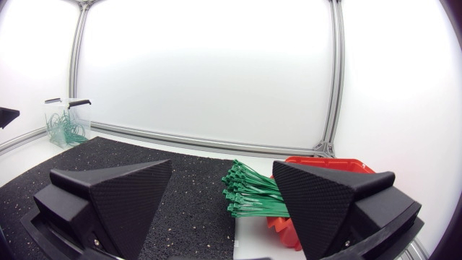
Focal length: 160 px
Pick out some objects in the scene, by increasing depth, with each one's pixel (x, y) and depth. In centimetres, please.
red plastic bin: [284, 227], 18.3 cm
black speckled rubber mat: [192, 219], 25.7 cm

